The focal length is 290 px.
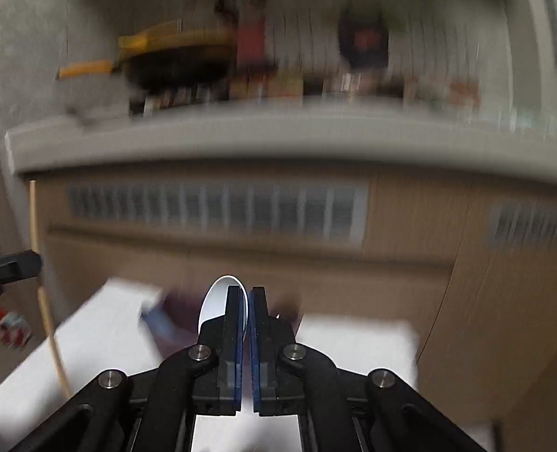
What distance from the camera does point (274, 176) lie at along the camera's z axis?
0.40m

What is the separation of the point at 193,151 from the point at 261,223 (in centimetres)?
14.5

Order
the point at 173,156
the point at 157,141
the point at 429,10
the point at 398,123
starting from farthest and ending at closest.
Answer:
1. the point at 429,10
2. the point at 173,156
3. the point at 157,141
4. the point at 398,123

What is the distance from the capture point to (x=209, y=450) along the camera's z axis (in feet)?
0.84

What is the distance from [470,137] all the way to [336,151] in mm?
178

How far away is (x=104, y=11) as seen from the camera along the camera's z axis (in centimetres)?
66.2

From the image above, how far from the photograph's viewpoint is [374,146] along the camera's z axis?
1.073 feet

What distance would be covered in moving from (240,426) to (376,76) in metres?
0.94

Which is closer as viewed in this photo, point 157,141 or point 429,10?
point 157,141

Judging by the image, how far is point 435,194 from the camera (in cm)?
35.5

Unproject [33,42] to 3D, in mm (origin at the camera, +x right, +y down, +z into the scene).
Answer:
(-649, -509, 448)

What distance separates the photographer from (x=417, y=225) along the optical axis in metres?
0.38

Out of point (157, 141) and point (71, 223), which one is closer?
point (157, 141)

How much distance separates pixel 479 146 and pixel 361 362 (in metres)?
0.34

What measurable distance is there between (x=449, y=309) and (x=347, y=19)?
0.84 metres

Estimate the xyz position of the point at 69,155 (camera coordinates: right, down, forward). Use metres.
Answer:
(-0.393, -0.136, 0.432)

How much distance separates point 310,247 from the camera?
1.409 feet

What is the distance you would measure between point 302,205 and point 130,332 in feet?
1.18

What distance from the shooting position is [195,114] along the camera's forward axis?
360 mm

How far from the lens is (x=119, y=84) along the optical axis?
2.787ft

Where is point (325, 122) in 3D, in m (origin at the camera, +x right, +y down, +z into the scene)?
(0.058, -0.123, 0.328)

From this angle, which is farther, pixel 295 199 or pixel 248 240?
pixel 248 240

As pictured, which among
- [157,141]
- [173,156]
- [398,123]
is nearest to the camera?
[398,123]
